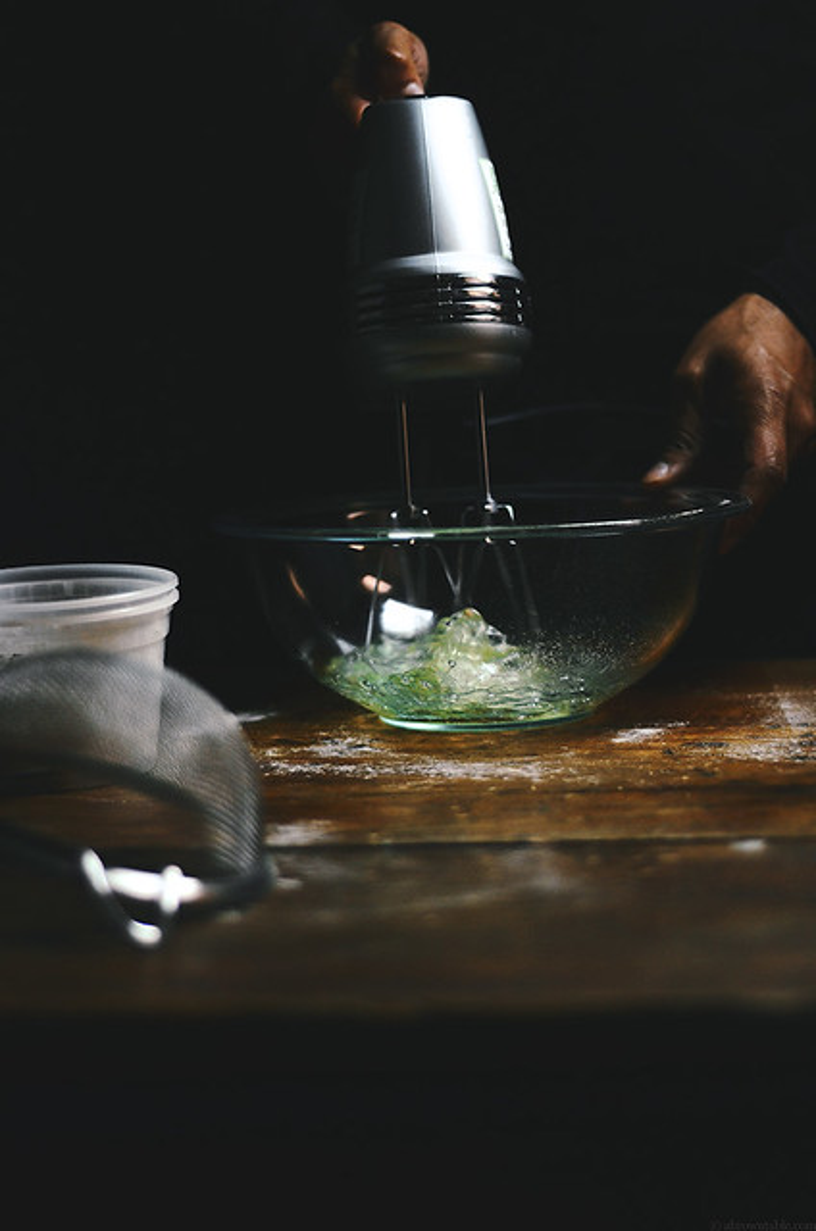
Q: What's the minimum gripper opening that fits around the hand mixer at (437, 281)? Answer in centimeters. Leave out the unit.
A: 8.1
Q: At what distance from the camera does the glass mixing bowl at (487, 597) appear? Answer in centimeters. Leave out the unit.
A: 103.0
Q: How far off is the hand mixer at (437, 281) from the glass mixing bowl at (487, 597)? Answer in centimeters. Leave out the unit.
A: 18.4
